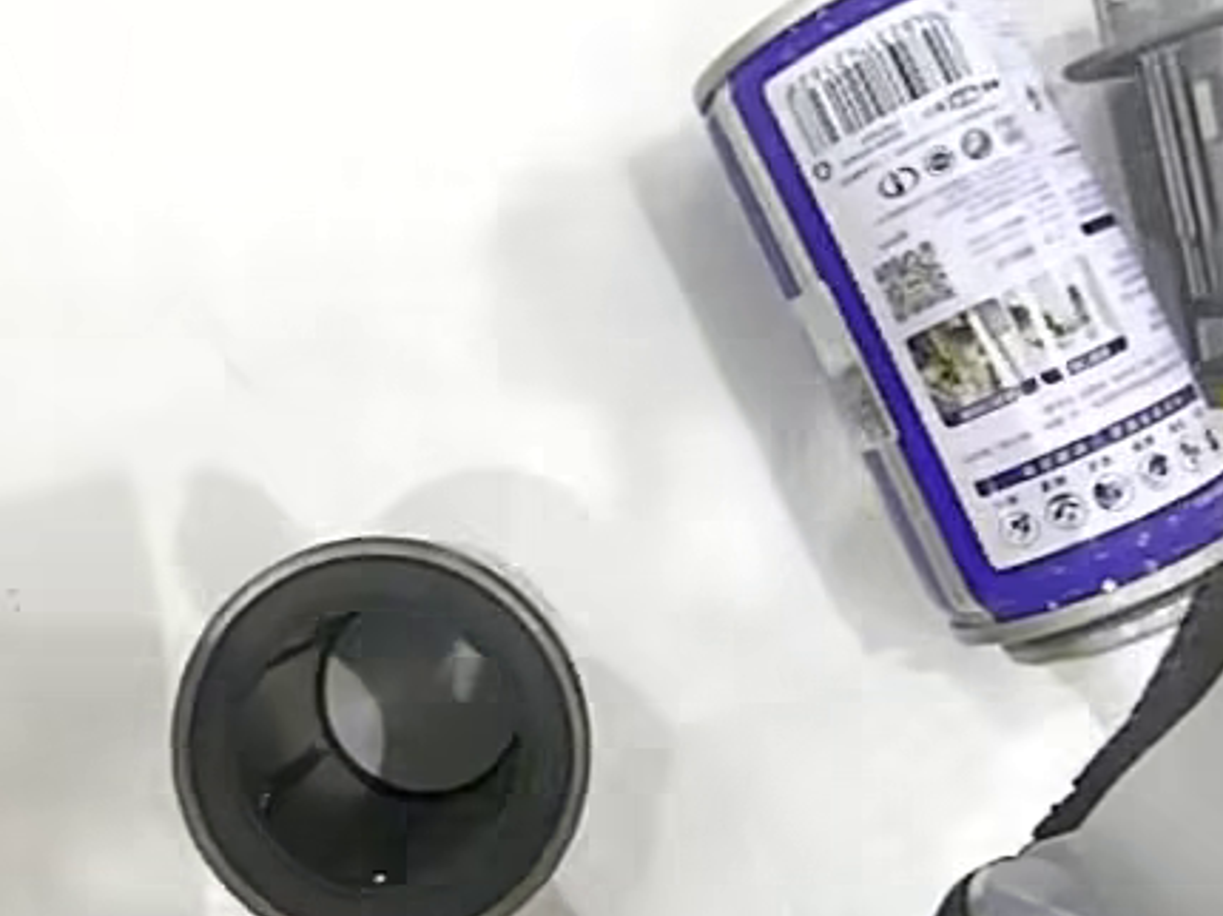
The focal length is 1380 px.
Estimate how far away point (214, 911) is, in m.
0.24
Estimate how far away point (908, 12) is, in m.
0.18
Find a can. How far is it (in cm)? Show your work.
Location: (971, 288)
Edges: (829, 375), (1125, 230)
Size in pixels = √((1125 − 829)² + (375 − 230)²) = 330 px
Actual size ≈ 4.4 cm
Depth = focal length × actual size / size in pixels = 1380 × 4.4 / 330 = 18.4 cm
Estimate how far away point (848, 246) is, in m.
0.19
